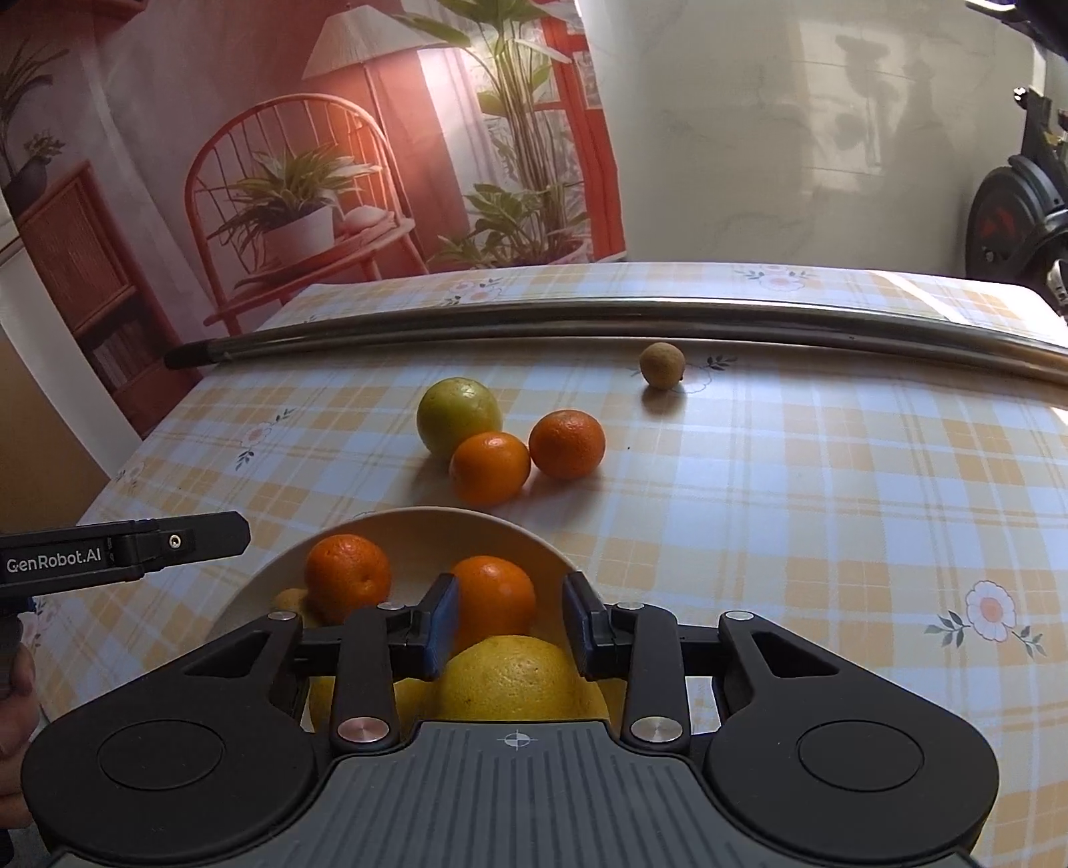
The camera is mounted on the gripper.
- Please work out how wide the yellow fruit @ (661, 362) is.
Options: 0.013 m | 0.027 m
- 0.027 m
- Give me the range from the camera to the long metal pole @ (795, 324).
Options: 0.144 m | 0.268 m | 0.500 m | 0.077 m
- 0.268 m
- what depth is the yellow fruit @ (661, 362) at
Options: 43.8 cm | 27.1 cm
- 27.1 cm
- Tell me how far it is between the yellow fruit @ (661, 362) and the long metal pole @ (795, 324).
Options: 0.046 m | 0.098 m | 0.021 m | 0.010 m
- 0.098 m
